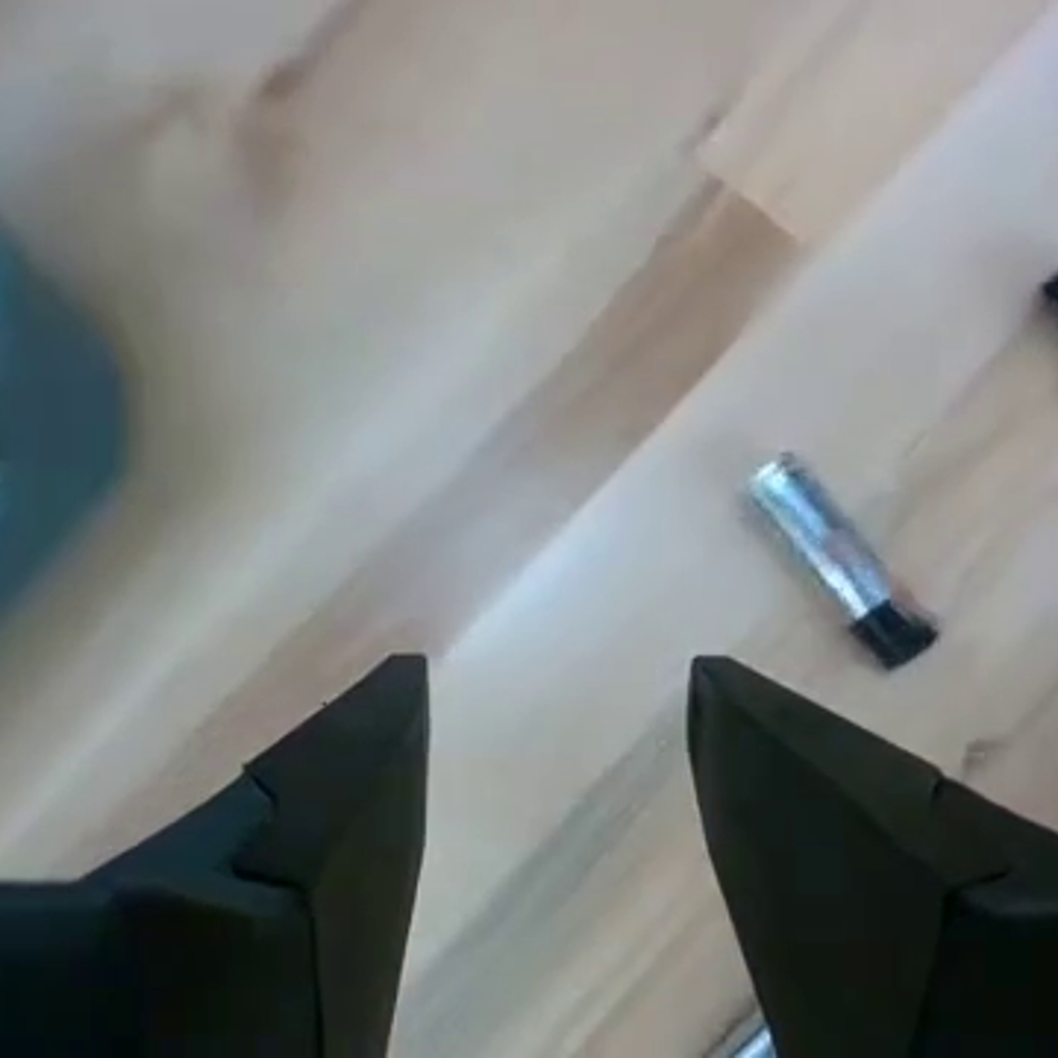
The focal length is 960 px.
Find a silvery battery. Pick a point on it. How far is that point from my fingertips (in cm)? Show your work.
Where the fingertips would meet: at (564, 704), depth ≈ 11.0 cm
Silvery battery: at (841, 553), depth ≈ 20.3 cm
Forward = object depth - fingertip depth = 20.3 - 11.0 = 9.3 cm
Right of the fingertips ≈ 6.8 cm
Down from the fingertips ≈ -1.6 cm
Total distance = √(forward² + right² + down²) = √(9.3² + 6.8² + (-1.6)²) = 11.6 cm
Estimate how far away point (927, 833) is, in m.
0.064
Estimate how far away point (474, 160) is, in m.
0.225
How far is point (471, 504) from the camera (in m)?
0.217
